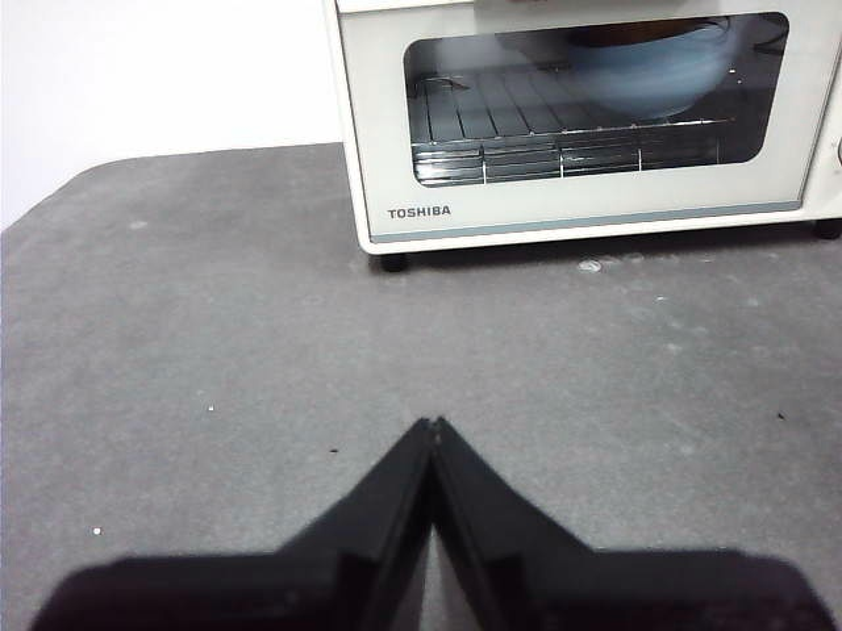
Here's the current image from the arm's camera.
- fingertip-to-glossy blue bowl at x=647, y=69 displacement: right: 129 mm / up: 85 mm / forward: 270 mm
